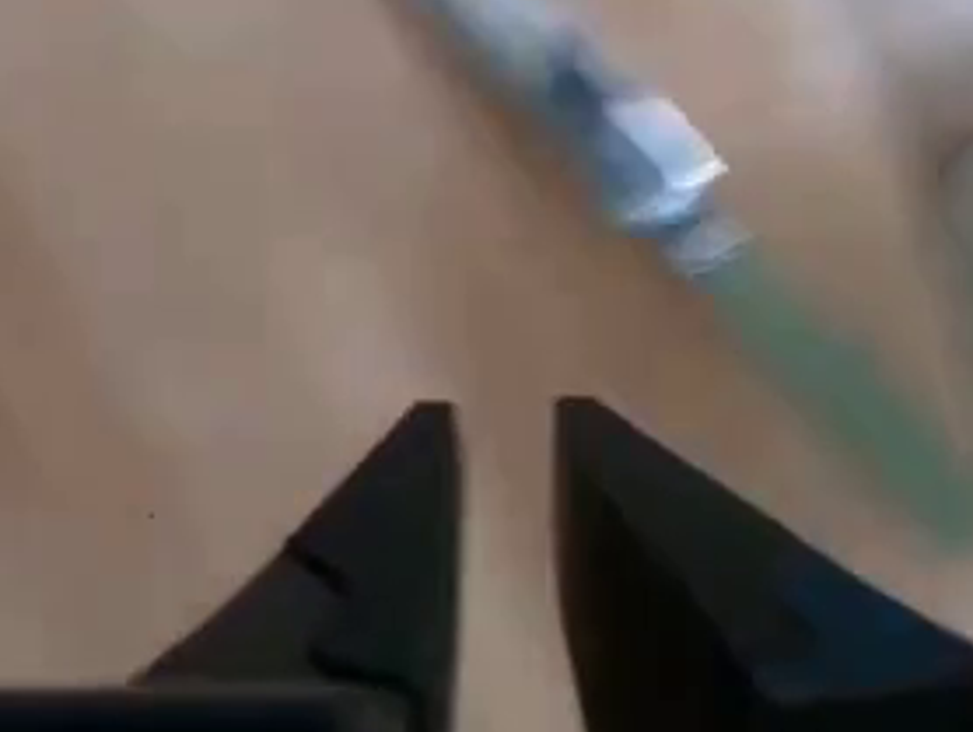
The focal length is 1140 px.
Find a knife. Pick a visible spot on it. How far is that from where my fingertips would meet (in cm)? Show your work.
Where the fingertips would meet: pixel (508, 448), depth ≈ 10.9 cm
Knife: pixel (638, 148), depth ≈ 23.4 cm
Ahead = object depth - fingertip depth = 23.4 - 10.9 = 12.5 cm
Right of the fingertips ≈ 3.9 cm
Down from the fingertips ≈ -4.0 cm
Total distance = √(ahead² + right² + down²) = √(12.5² + 3.9² + (-4.0)²) = 13.7 cm
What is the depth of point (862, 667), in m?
0.059
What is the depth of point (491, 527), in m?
0.228
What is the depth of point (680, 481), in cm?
8.5
